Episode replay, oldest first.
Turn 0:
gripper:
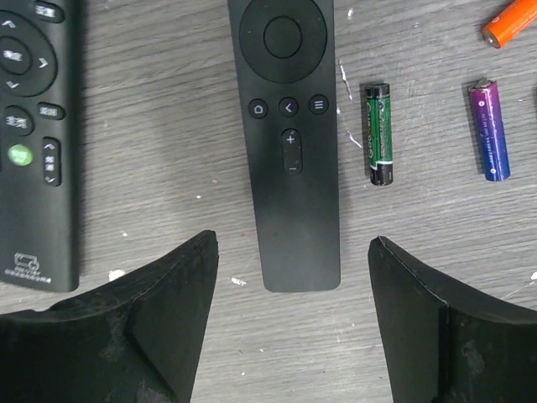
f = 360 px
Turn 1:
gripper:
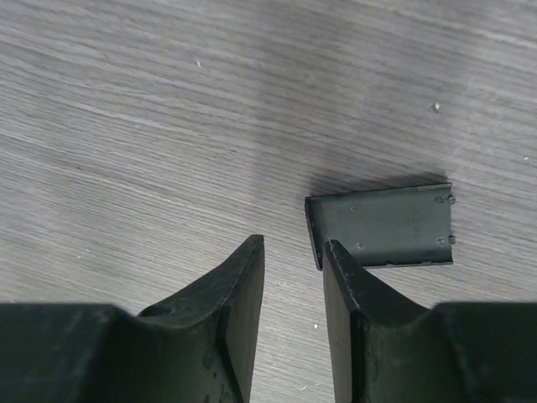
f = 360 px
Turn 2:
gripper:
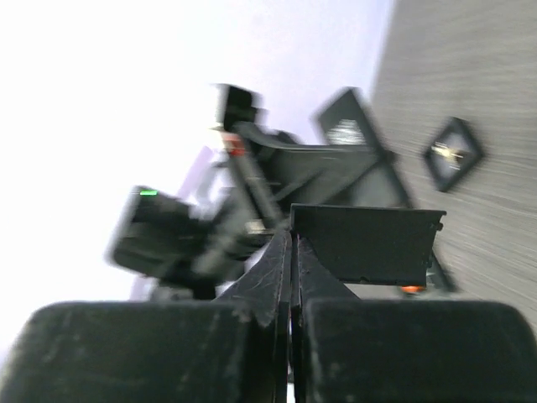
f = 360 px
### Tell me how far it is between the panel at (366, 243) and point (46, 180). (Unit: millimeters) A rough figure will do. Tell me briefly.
Approximately 631 mm.

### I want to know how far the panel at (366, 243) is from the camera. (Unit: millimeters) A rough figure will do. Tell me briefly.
It's about 146 mm away.

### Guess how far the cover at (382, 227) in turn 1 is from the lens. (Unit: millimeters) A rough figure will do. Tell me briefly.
It's about 161 mm away.

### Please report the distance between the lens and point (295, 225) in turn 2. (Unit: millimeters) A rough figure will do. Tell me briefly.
Roughly 147 mm from the viewpoint.

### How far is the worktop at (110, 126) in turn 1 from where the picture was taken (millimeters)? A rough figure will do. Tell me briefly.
174 mm or so.

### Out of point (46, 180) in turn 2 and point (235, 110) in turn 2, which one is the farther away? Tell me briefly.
Point (46, 180) in turn 2, it's more distant.

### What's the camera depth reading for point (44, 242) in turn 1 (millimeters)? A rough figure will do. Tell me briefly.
Roughly 220 mm from the viewpoint.

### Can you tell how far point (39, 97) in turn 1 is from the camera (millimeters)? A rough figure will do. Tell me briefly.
The camera is 176 mm from point (39, 97) in turn 1.

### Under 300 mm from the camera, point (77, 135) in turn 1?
yes

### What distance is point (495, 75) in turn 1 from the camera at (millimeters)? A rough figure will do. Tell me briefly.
I'd say 125 mm.

